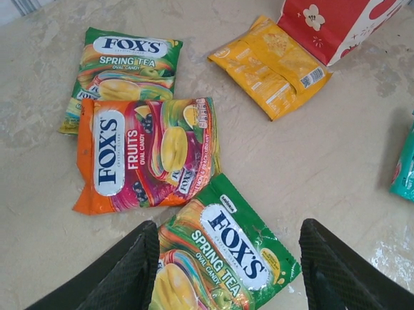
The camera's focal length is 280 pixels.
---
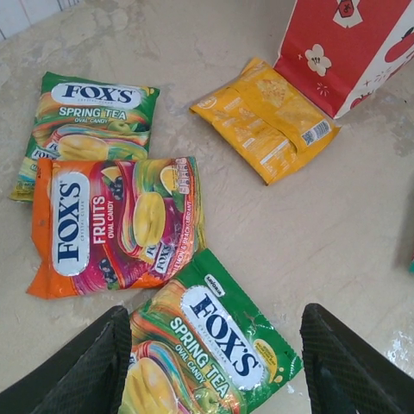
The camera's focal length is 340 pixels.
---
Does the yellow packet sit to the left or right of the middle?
right
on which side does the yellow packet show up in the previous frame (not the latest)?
right
